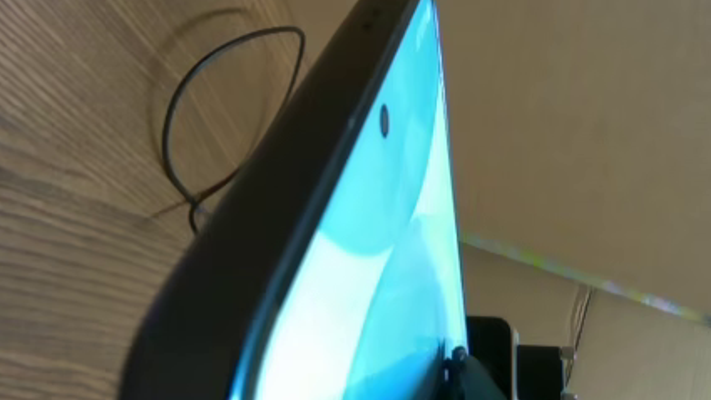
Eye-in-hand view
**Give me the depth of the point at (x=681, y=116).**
48.2 cm

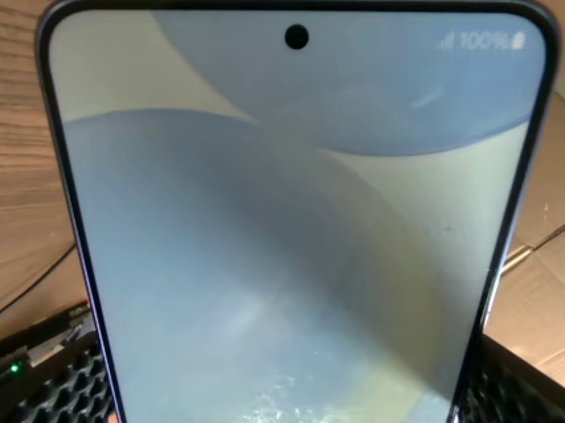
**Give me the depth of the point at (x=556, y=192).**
82.9 cm

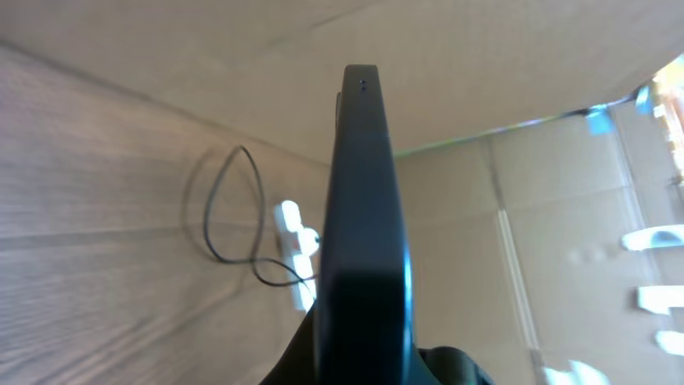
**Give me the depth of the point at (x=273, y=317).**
58.3 cm

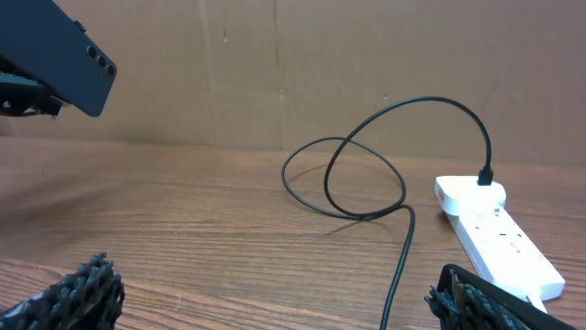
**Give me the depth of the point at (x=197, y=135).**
69.4 cm

